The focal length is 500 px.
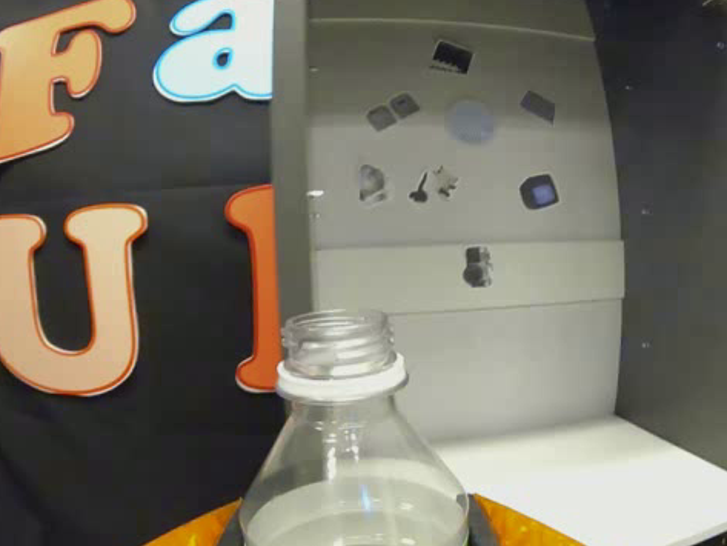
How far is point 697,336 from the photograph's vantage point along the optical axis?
388mm

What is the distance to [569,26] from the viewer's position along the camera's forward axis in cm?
51.3

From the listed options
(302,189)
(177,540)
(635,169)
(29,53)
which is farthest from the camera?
(29,53)

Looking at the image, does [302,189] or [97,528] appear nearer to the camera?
[302,189]

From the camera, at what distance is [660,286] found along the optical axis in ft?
1.459

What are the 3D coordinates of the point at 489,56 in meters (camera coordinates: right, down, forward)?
(0.147, -0.286, 0.507)

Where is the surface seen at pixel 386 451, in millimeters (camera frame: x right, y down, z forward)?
(6, 50, 114)

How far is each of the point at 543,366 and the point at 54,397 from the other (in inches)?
26.97

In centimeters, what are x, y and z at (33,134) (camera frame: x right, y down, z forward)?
(-51.5, -24.9, 61.5)

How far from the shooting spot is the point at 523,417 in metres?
0.505

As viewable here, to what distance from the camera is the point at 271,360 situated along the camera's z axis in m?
0.649

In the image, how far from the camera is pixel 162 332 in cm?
63.0

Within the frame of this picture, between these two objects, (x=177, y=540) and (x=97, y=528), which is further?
(x=97, y=528)

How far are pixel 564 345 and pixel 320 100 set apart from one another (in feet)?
1.309

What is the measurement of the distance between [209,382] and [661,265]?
585 millimetres

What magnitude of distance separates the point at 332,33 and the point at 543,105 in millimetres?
256

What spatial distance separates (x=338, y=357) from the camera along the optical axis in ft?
0.379

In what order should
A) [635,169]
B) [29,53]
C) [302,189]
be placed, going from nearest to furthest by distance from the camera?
[302,189] → [635,169] → [29,53]

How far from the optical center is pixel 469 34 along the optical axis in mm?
504

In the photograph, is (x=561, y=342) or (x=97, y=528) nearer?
(x=561, y=342)

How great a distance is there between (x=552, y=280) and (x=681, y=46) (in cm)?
31.8

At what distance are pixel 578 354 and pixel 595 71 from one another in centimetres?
39.1

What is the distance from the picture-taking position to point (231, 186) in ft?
2.087
